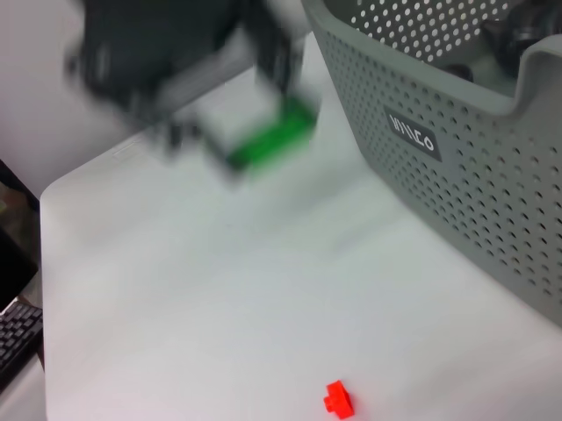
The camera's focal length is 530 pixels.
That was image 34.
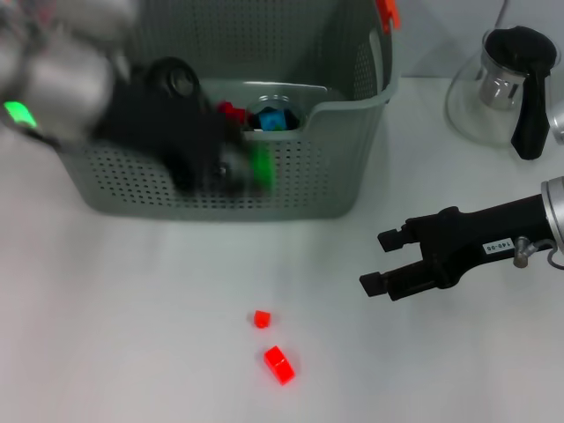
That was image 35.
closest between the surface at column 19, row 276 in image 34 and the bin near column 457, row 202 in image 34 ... the bin near column 457, row 202 in image 34
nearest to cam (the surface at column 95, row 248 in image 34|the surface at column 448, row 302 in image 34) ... the surface at column 448, row 302 in image 34
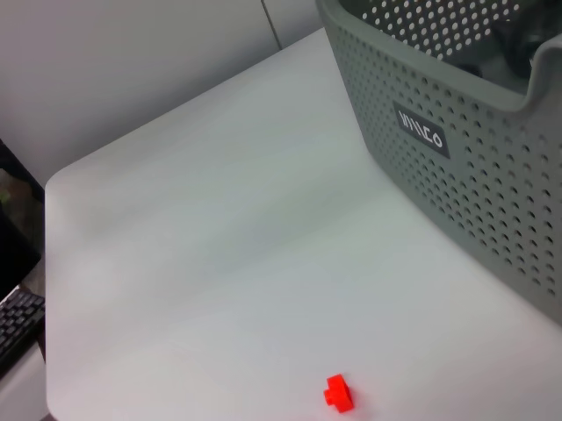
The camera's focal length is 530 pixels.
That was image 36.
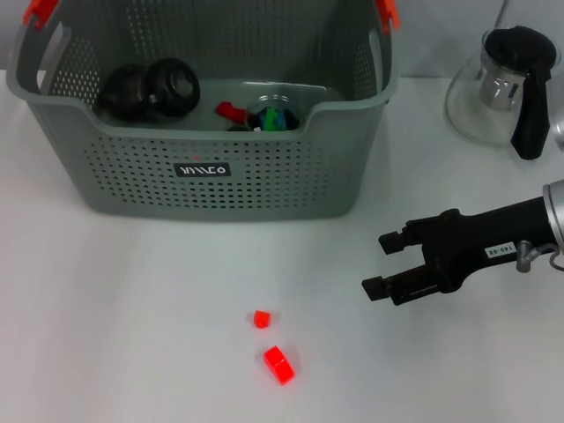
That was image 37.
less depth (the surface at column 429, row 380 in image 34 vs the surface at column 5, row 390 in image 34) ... the surface at column 429, row 380 in image 34
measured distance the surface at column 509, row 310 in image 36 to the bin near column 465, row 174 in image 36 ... 9 cm
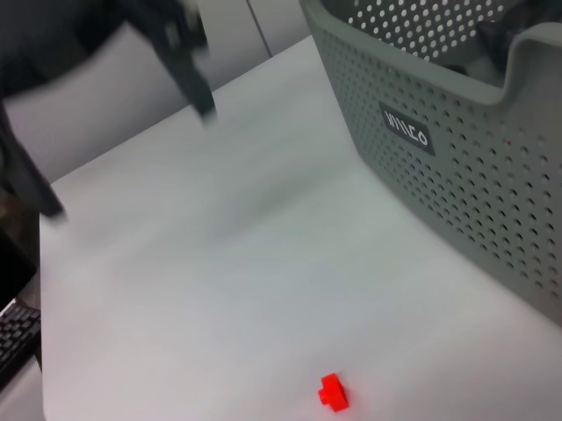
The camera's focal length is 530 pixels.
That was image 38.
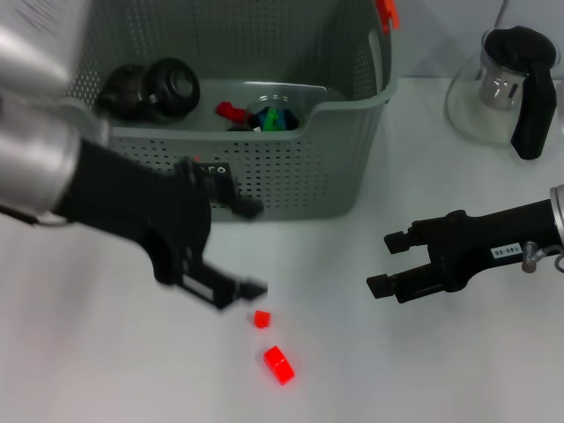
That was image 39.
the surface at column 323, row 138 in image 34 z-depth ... 53 cm
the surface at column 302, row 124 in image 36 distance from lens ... 56 cm
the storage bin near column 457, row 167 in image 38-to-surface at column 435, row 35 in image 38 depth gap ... 20 cm
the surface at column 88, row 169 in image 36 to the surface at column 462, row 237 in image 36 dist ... 49 cm
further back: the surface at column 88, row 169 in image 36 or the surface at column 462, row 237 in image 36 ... the surface at column 88, row 169 in image 36
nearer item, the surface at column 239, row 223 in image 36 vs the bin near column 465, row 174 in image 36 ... the bin near column 465, row 174 in image 36
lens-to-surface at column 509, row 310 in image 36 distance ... 32 cm
